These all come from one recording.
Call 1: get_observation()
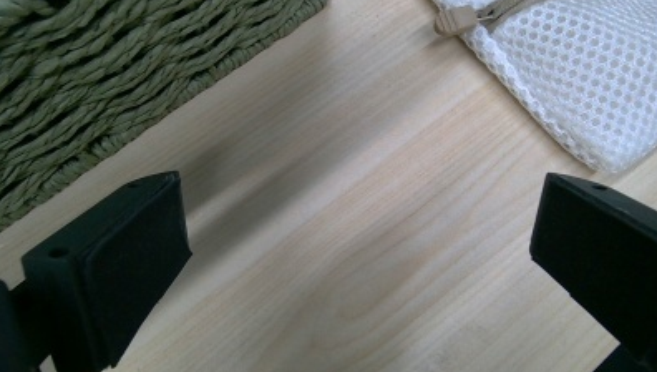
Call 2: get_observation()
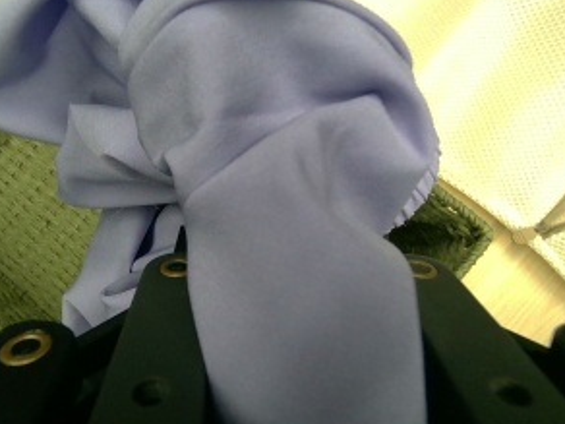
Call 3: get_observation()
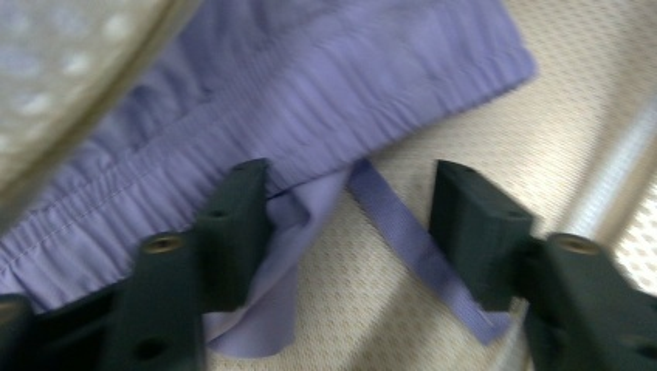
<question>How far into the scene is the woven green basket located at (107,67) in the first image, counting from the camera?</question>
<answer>10.1 cm</answer>
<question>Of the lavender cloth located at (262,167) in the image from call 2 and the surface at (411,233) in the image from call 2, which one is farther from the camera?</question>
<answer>the surface at (411,233) in the image from call 2</answer>
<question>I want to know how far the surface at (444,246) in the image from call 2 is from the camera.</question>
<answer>27.8 cm</answer>
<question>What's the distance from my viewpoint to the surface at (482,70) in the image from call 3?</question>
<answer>9.0 cm</answer>
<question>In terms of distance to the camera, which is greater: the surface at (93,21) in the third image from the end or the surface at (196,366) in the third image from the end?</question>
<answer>the surface at (196,366) in the third image from the end</answer>
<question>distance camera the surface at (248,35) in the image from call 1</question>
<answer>13.4 cm</answer>
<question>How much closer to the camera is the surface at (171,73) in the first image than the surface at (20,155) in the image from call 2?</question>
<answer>24.1 cm</answer>
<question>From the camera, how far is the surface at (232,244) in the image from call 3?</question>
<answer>7.2 cm</answer>
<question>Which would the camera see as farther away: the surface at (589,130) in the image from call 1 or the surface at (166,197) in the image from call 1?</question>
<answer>the surface at (589,130) in the image from call 1</answer>
